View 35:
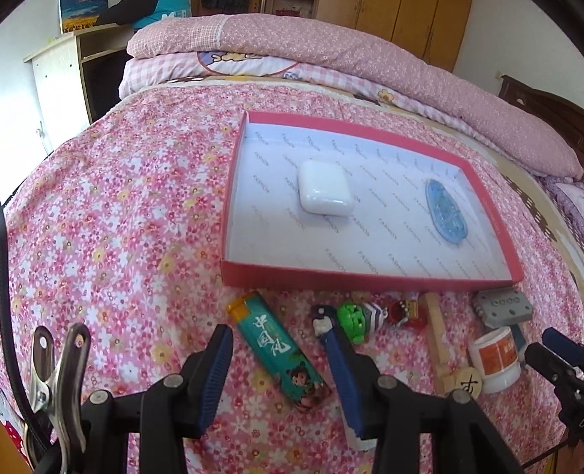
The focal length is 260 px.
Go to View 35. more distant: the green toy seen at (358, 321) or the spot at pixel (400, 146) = the spot at pixel (400, 146)
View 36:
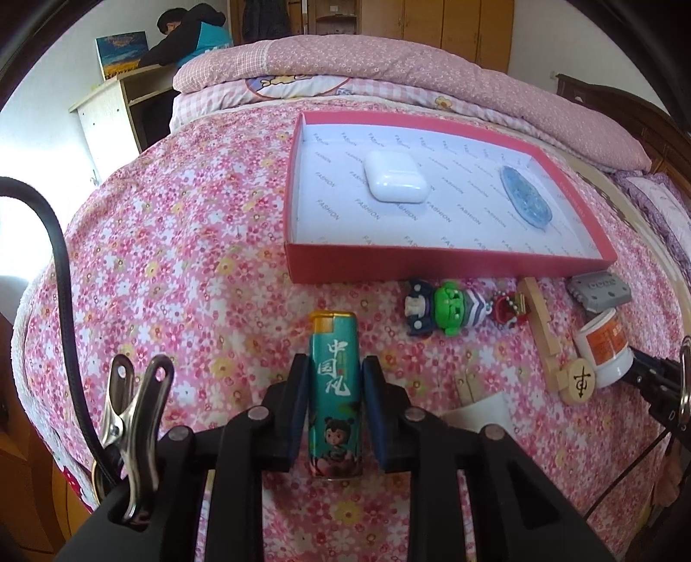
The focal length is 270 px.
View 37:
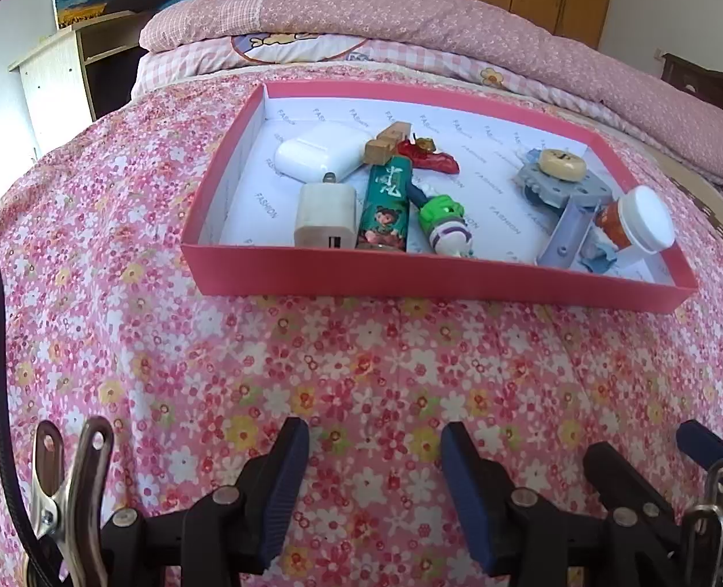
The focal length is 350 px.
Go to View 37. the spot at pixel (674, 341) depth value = 0.16 meters
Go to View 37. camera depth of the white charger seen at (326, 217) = 0.14 meters
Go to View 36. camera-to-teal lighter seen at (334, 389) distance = 0.11 meters
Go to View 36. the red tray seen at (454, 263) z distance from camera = 0.13 meters
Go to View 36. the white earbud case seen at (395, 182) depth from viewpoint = 0.16 meters
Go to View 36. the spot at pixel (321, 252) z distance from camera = 0.12 meters
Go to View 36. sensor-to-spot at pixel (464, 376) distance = 0.12 meters
